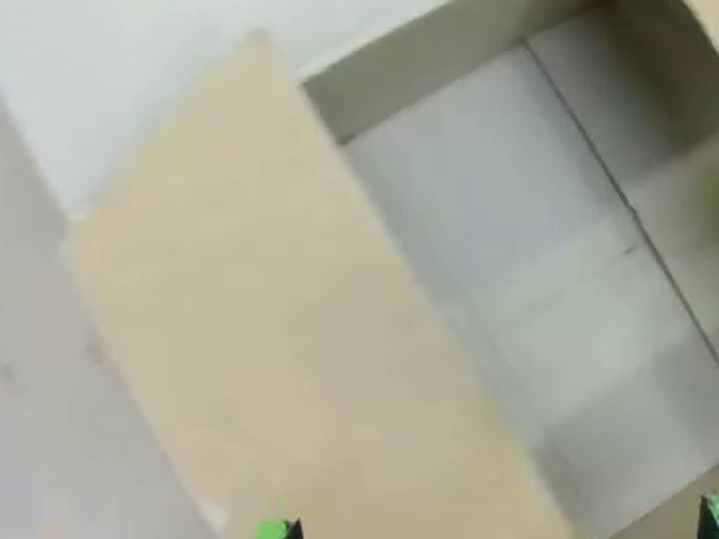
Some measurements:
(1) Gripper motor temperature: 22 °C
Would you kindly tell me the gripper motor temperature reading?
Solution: 22 °C
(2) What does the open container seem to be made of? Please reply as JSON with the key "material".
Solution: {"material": "cardboard"}
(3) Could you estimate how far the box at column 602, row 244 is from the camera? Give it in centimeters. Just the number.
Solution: 35.5
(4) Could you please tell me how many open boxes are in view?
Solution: There is one open box.
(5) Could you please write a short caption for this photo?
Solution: An open, empty-looking cardboard box
